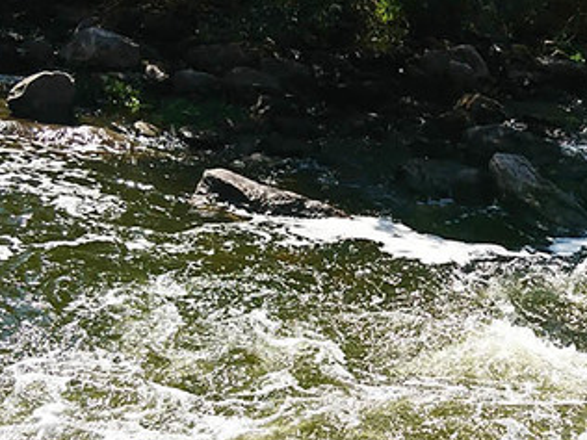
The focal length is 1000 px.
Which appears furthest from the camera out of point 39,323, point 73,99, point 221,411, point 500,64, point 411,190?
point 500,64

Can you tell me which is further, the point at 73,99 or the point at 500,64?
the point at 500,64

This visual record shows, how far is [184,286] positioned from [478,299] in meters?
2.45

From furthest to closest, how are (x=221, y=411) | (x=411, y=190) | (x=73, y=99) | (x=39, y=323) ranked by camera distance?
(x=73, y=99)
(x=411, y=190)
(x=39, y=323)
(x=221, y=411)

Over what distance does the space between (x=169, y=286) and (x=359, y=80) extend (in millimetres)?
7932

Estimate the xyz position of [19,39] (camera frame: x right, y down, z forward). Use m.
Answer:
(-4.08, -2.72, 16.36)

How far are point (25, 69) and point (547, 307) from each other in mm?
9417

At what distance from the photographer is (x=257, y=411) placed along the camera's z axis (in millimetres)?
6341

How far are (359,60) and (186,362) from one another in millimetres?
10357

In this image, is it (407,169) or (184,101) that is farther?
(184,101)

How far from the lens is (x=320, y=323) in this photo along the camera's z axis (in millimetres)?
7783

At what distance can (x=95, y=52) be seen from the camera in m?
15.1

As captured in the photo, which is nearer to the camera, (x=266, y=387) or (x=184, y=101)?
(x=266, y=387)

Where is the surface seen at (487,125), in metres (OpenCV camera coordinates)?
(2.74, -1.33, 13.88)

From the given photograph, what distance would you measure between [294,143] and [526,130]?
3.47 metres

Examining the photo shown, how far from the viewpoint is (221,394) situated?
258 inches

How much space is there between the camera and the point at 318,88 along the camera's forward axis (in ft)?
49.5

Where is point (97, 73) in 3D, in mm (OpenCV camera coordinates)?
(-2674, -2036, 14860)

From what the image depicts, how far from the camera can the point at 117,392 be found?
21.4 feet

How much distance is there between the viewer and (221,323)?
771 cm

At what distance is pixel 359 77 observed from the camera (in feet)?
51.8

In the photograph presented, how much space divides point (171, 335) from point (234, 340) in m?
0.46

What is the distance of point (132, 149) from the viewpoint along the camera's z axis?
40.2 feet
